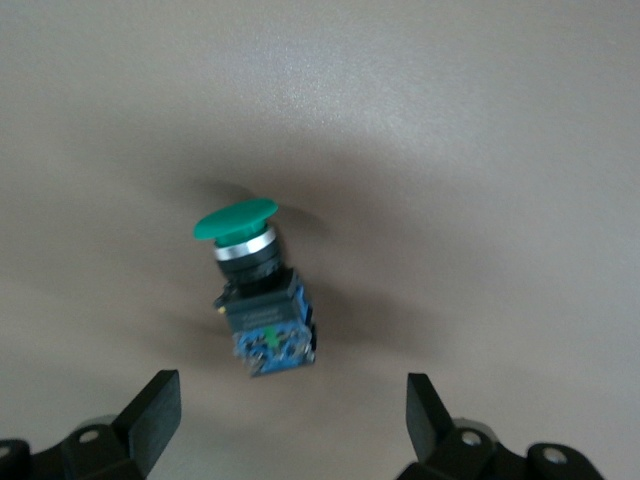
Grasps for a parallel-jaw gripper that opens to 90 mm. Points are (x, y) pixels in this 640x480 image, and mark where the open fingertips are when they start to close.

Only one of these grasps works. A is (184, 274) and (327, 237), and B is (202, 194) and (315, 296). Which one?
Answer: A

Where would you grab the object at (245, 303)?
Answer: [[204, 289], [322, 264]]

